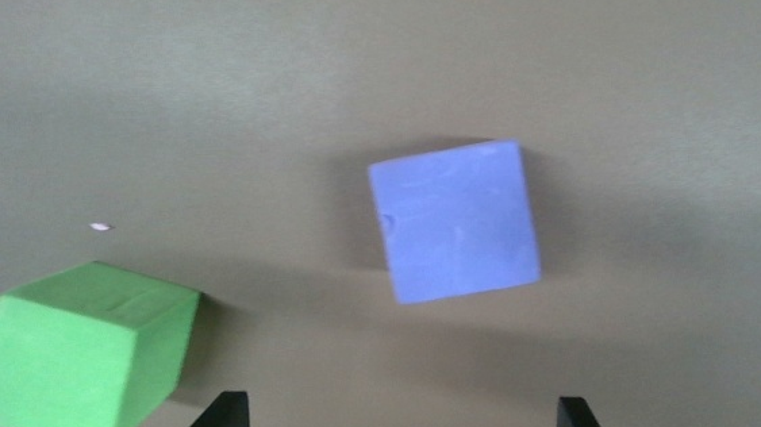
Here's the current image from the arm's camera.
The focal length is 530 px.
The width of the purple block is 6.0 centimetres.
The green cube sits 21.8 centimetres from the camera.
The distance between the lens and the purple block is 21.1 centimetres.
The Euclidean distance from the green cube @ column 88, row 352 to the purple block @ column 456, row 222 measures 16.3 centimetres.
